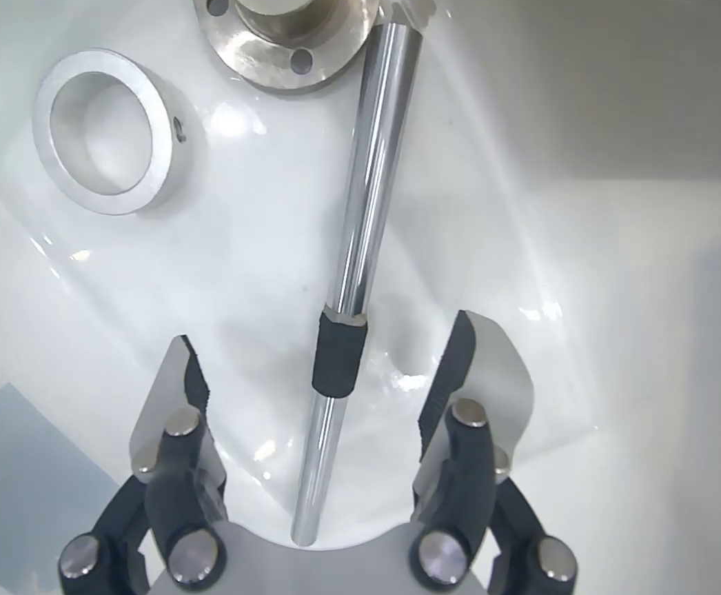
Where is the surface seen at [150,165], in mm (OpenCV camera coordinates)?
(-74, -46, 110)

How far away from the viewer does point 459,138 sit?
123 millimetres

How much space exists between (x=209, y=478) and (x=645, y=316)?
182 mm

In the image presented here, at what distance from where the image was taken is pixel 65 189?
11.0 cm

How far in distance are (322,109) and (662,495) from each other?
27.6 centimetres

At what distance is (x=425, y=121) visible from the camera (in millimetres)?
121

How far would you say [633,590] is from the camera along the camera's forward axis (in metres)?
0.224

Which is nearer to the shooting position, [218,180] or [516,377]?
[516,377]

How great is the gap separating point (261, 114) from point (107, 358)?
0.135 meters

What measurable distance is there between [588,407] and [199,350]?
19.2 cm

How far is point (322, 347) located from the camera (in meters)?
0.139

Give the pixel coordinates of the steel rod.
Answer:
(371,151)

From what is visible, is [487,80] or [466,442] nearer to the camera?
[466,442]

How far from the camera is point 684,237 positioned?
13.4 centimetres

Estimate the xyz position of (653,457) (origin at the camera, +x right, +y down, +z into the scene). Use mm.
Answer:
(161, 88, 178)

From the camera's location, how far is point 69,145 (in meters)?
0.112

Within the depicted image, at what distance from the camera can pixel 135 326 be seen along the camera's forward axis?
0.479 ft

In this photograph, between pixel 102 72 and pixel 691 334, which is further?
pixel 691 334
